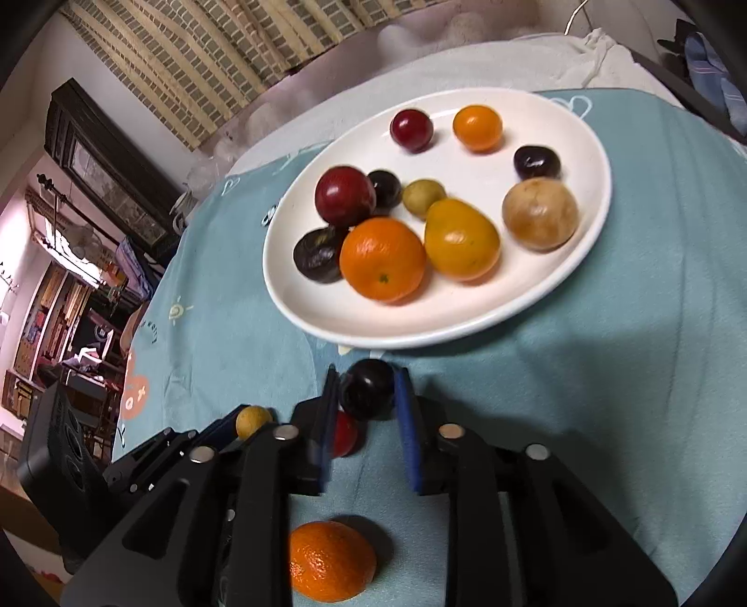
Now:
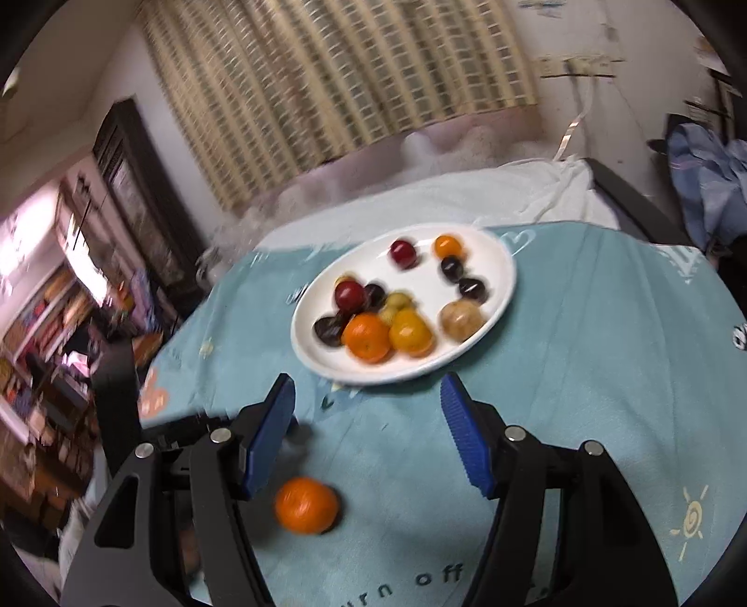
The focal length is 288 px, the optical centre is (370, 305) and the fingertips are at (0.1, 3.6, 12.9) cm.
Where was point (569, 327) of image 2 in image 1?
[698, 228]
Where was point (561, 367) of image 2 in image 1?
[706, 294]
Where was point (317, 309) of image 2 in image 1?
[298, 225]
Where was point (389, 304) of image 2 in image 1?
[410, 198]
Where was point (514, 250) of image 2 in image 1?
[577, 115]
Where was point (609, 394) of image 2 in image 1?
out of view
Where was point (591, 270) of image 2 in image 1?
[689, 151]
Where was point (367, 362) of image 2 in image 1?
[389, 302]
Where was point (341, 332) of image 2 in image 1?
[337, 254]
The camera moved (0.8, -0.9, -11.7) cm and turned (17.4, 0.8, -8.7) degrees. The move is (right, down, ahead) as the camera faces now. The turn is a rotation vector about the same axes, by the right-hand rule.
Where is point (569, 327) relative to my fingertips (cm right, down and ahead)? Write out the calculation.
Same point in image 1: (698, 228)
Lens distortion: too large to triangulate
Estimated depth ≈ 18.8 cm
Right of the camera ≈ 15.8 cm
Down from the camera ≈ 1.8 cm
Offset = (right, down, depth) - fingertips = (15.8, 1.8, 18.8) - (0.1, 3.6, 12.9) = (15.7, -1.8, 5.9) cm
If I closed now, would that point be between the fingertips? no
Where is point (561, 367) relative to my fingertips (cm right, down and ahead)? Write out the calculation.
Same point in image 1: (706, 294)
Lens distortion: too large to triangulate
Estimated depth ≈ 17.2 cm
Right of the camera ≈ 13.9 cm
Down from the camera ≈ 4.6 cm
Offset = (right, down, depth) - fingertips = (13.9, 4.6, 17.2) - (0.1, 3.6, 12.9) = (13.8, 1.0, 4.3) cm
If I closed now, would that point be between the fingertips? no
